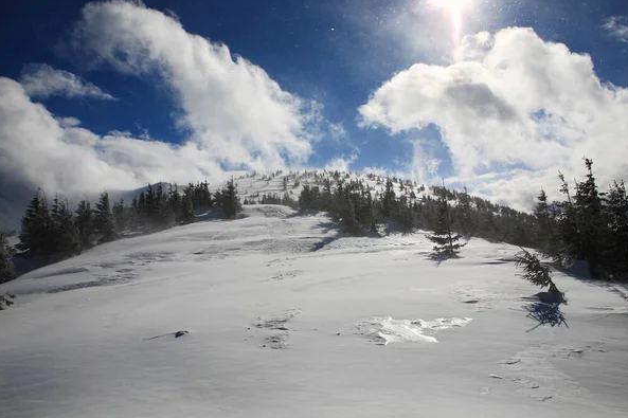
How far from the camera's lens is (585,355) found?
8623 millimetres

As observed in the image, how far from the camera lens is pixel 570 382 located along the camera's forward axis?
7.17 m

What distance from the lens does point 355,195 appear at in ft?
213

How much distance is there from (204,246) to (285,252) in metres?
11.3

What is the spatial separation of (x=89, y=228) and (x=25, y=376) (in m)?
63.6

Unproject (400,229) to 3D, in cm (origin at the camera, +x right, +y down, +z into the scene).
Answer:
(1821, 422, 6623)

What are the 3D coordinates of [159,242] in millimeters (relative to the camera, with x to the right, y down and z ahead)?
(-22742, 4978, 46381)

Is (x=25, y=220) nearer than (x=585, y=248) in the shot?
No

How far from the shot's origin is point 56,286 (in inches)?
1074

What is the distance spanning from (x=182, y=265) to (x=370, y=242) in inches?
1046

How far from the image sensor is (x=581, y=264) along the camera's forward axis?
23.8 meters

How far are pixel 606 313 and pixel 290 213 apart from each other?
6773 centimetres

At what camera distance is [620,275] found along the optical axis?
24.3 m

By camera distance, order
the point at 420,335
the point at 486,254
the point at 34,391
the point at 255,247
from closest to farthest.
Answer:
the point at 34,391 < the point at 420,335 < the point at 486,254 < the point at 255,247

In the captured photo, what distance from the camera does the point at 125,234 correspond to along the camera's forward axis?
2672 inches

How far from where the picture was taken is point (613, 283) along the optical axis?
19672mm

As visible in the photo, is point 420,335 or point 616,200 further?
point 616,200

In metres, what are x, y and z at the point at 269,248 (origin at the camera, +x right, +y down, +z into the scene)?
(-6.18, 5.43, 43.70)

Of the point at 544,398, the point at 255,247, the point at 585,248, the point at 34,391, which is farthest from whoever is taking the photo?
the point at 255,247

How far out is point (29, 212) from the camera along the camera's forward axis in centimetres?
5153

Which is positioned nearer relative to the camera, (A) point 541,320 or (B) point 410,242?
(A) point 541,320

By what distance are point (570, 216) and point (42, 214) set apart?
6942cm

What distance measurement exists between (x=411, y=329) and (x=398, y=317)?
3.97ft
